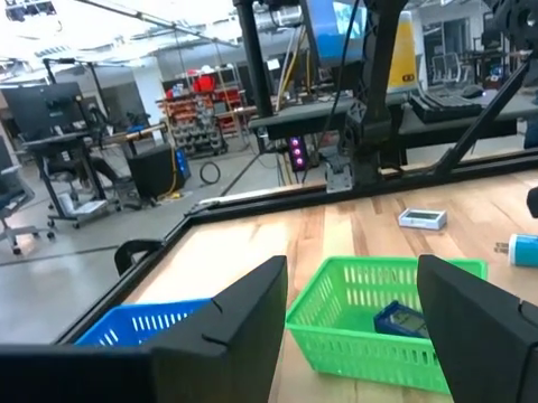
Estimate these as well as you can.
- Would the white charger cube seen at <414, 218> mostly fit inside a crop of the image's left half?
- No
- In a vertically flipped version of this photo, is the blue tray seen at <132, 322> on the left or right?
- Left
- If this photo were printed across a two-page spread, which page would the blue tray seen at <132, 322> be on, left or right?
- Left
